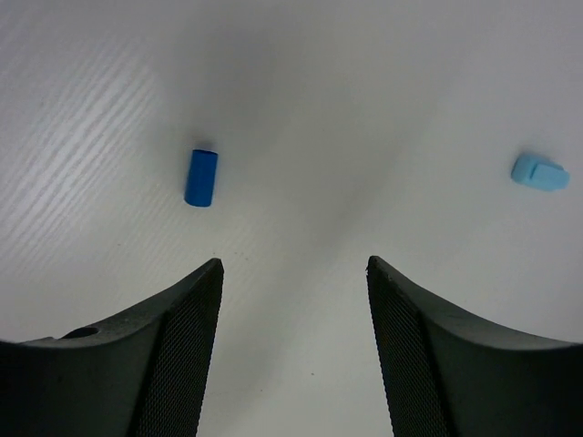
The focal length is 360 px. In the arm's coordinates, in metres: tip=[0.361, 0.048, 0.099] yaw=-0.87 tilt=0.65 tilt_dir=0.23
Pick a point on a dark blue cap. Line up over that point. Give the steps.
Dark blue cap: pixel (203, 161)
Spot straight below the gripper: (249, 209)
Gap right in the image ≈ -0.027 m
Gap up in the image ≈ 0.033 m
Image right, in the arm's axes = (cos(yaw), sin(yaw)) = (cos(-0.87), sin(-0.87)) = (0.645, -0.764)
Image up, in the arm's axes = (-sin(yaw), cos(yaw)) = (0.764, 0.645)
Move = gap right · image right + gap up · image up = -0.027 · (0.645, -0.764) + 0.033 · (0.764, 0.645) = (0.008, 0.042) m
Goal = tip + move = (0.361, 0.048) + (0.008, 0.042) = (0.369, 0.090) m
Distance to move = √(0.008² + 0.042²) = 0.043 m
Already lined up (within 0.02 m)? 0.043 ≥ 0.02, so no
